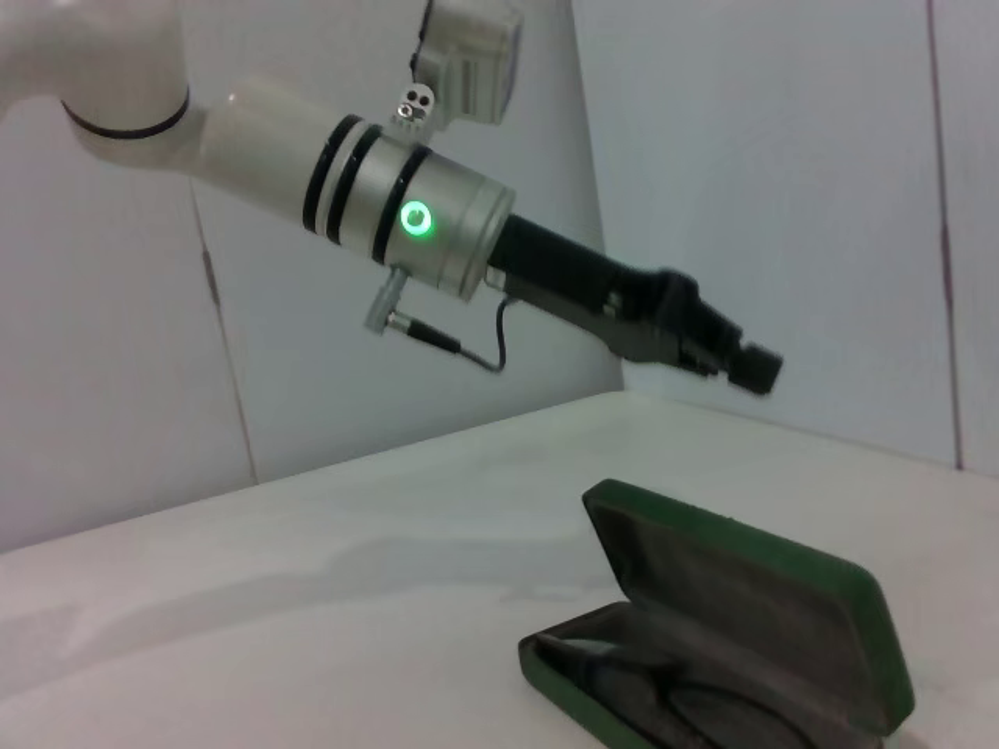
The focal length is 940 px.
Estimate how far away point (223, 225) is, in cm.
75.9
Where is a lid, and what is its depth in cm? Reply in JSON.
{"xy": [782, 599], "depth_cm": 34.8}
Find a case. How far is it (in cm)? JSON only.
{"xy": [751, 638], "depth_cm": 38.4}
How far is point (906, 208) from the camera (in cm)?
57.8
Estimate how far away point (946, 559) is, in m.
0.497
